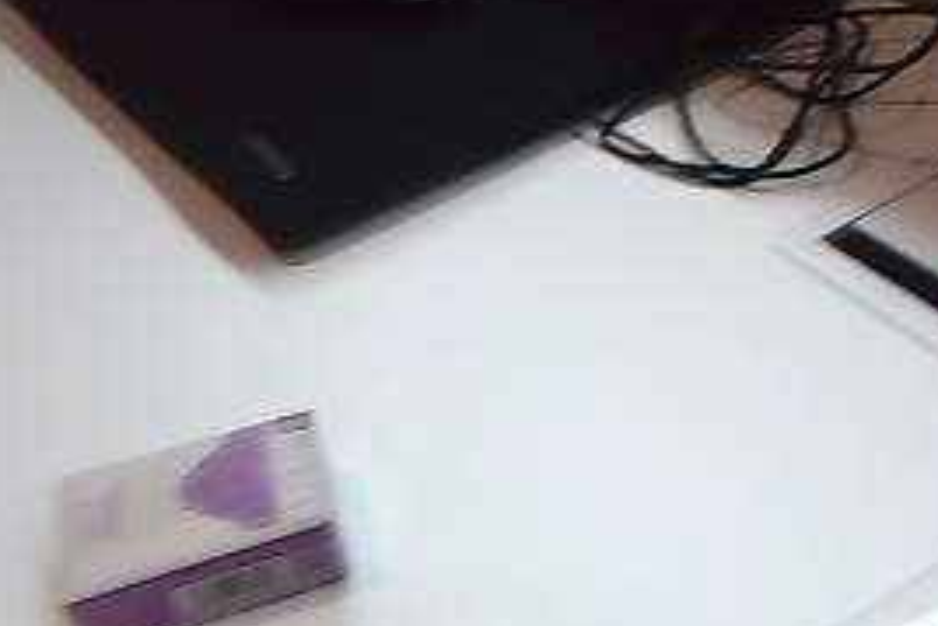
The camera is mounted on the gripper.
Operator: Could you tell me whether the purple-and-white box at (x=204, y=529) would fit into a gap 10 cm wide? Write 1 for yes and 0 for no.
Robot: 1
